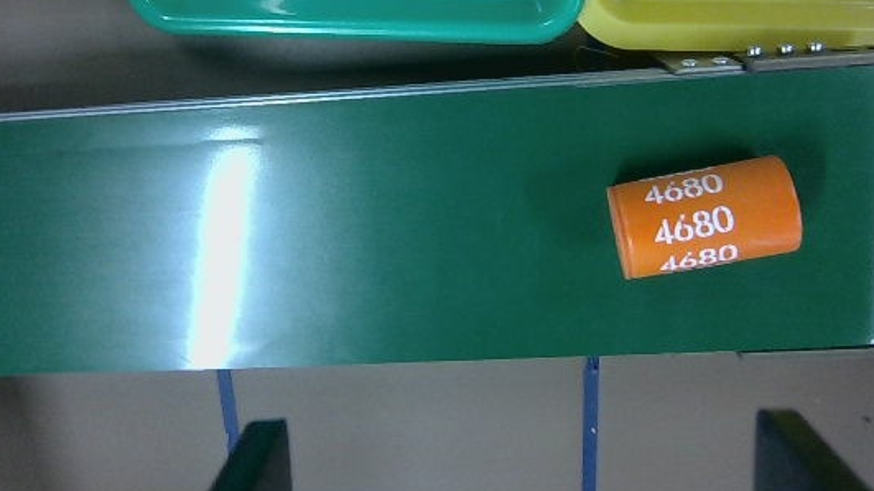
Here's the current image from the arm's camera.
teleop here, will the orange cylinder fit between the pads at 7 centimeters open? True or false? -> True
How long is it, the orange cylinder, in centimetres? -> 9
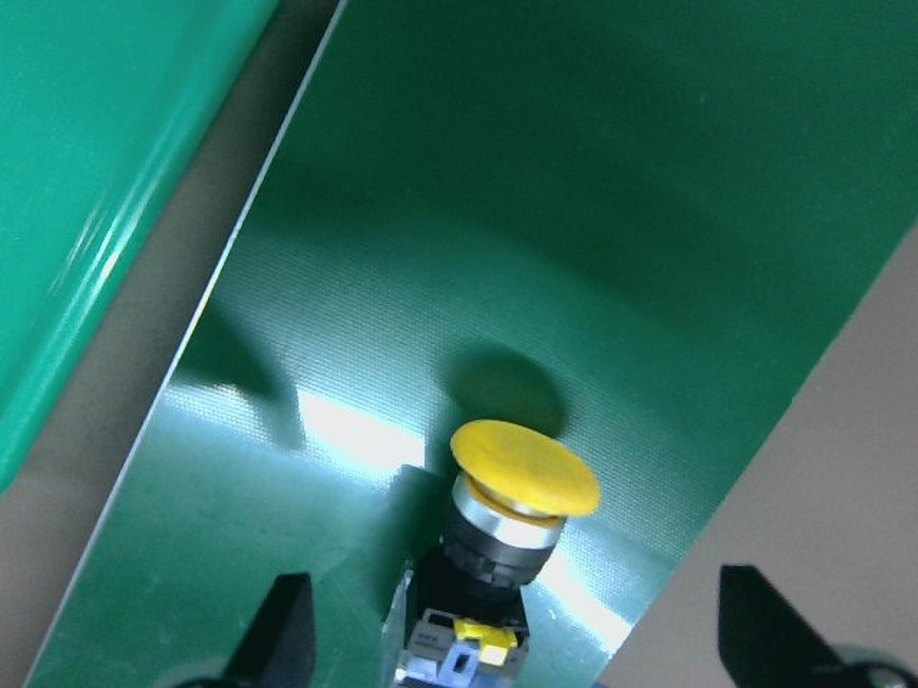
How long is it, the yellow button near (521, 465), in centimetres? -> 4
